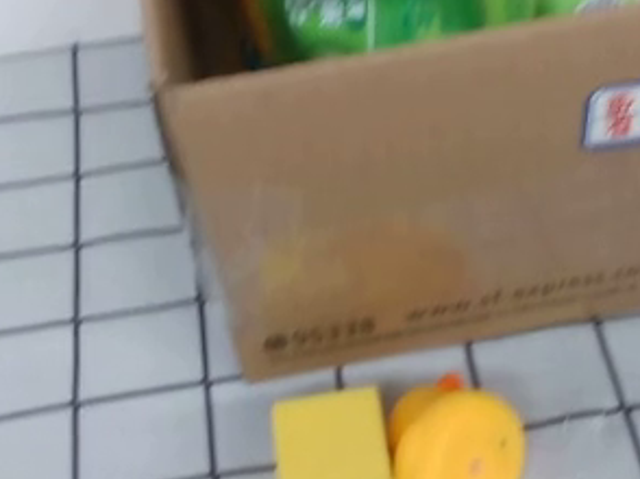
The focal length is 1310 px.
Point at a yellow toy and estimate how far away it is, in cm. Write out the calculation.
Location: (447, 471)
Endpoints: (278, 463), (524, 456)
Size in pixels = √((524 - 278)² + (463 - 456)²) = 246 px
Actual size ≈ 8.0 cm
Depth = focal length × actual size / size in pixels = 1310 × 8.0 / 246 = 42.6 cm
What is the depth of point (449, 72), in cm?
37.2
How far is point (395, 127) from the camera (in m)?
0.38
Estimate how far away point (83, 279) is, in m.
0.53
